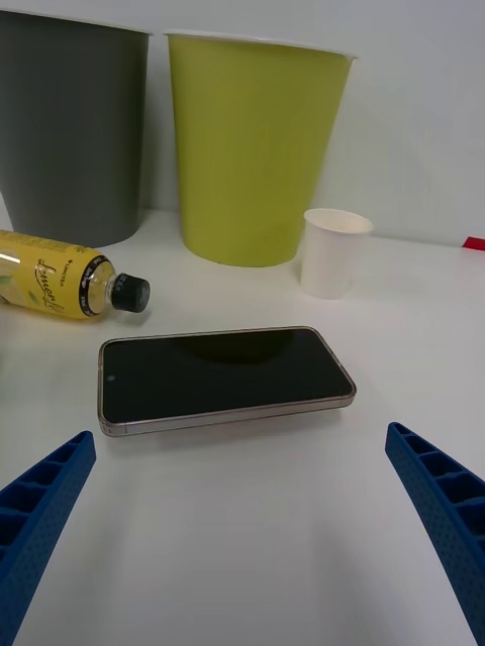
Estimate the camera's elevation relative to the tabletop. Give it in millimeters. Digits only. 210
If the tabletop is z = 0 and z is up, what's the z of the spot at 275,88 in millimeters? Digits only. 192
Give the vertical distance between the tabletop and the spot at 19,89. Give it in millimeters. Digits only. 166
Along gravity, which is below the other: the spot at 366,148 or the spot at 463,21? spot at 366,148
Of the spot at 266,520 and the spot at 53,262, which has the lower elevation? spot at 266,520
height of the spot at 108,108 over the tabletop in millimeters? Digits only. 155
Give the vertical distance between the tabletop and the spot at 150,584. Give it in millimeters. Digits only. 0
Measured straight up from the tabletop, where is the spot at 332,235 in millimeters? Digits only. 76
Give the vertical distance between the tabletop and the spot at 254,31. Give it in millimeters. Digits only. 243
